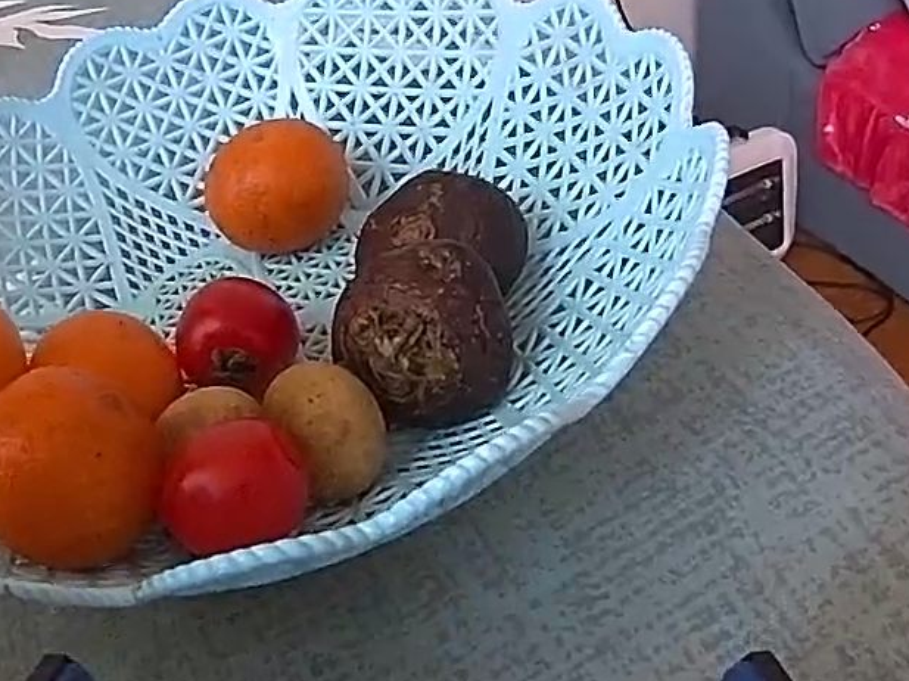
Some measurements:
If the dark brown fruit located at (422, 335) were pushed toward the left edge of the photo, would it get horizontally farther from the small red fruit located at (233, 488)?
no
Which edge of the image, right or left, should be trimmed inward to remove the dark brown fruit located at (422, 335) while keeping the small red fruit located at (233, 488)?
right
Working up from the photo's lower edge, would the dark brown fruit located at (422, 335) be met later than the small red fruit located at (233, 488)?
yes
